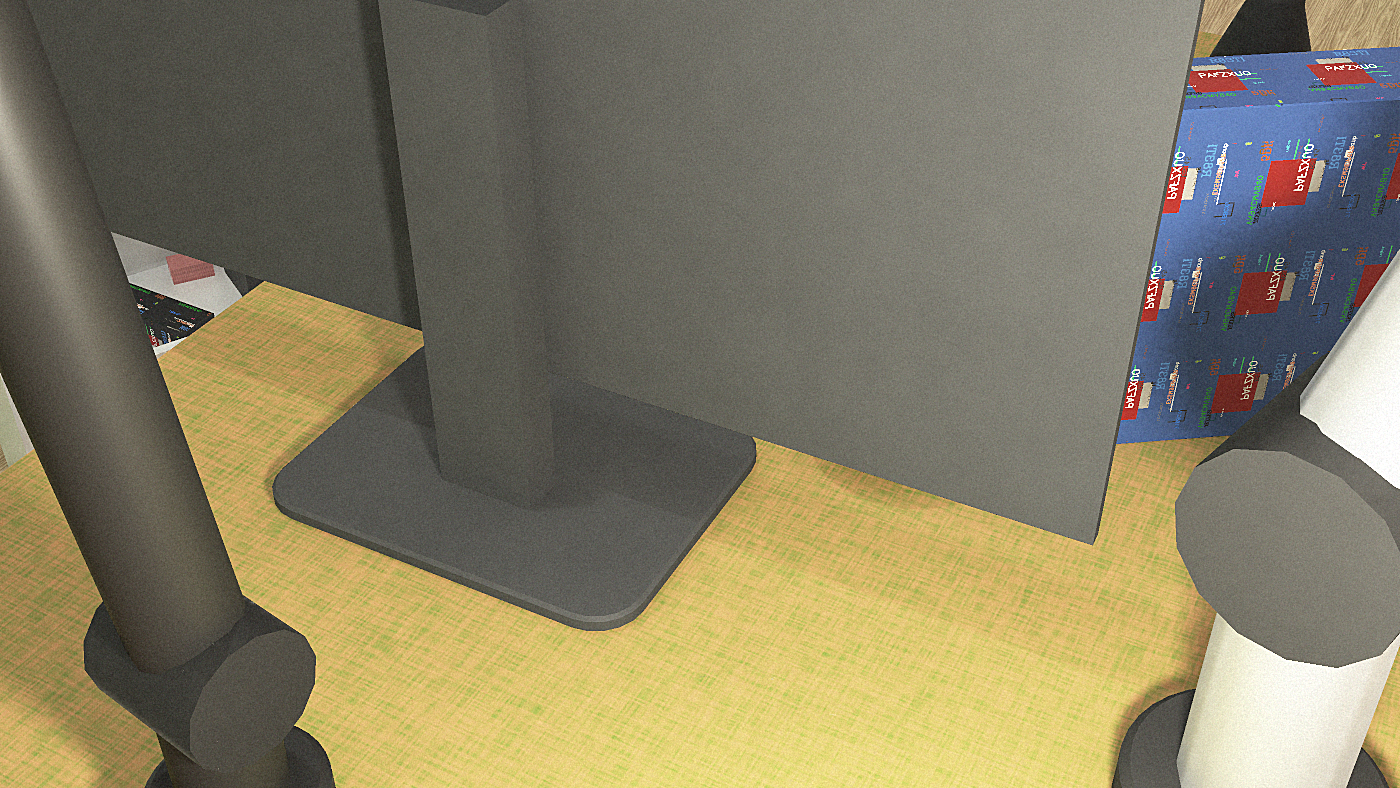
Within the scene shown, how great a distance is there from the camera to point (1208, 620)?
29.99 inches

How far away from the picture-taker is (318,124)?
2.520 feet

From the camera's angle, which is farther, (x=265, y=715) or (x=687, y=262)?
(x=687, y=262)

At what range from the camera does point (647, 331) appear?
2.428 feet

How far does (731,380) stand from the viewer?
0.732m

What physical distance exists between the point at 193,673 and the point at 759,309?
0.931ft

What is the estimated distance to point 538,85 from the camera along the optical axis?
690 mm

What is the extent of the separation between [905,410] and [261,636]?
288 mm

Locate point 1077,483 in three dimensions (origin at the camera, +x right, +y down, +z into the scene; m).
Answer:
(0.160, 0.038, 0.670)

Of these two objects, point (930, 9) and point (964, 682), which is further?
point (964, 682)

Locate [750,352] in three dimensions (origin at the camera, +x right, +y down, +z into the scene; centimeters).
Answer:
(2.3, -1.9, 71.7)

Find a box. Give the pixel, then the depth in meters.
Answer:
(1264,233), 0.794 meters

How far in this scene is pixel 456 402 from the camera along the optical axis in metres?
0.792

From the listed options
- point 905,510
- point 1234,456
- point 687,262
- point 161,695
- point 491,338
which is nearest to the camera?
point 1234,456

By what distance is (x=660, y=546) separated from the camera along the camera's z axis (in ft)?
2.592

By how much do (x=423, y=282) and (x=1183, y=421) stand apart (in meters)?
0.417

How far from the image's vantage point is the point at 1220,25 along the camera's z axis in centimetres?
353.7

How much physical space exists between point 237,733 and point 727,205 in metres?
0.291
